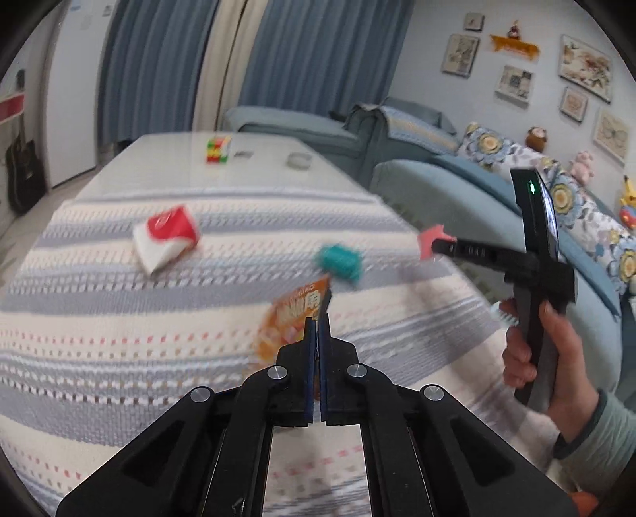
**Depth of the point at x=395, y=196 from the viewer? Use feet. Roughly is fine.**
4 feet

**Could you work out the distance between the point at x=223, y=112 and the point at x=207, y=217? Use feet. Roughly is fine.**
6 feet

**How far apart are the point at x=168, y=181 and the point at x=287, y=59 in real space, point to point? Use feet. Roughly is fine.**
7 feet

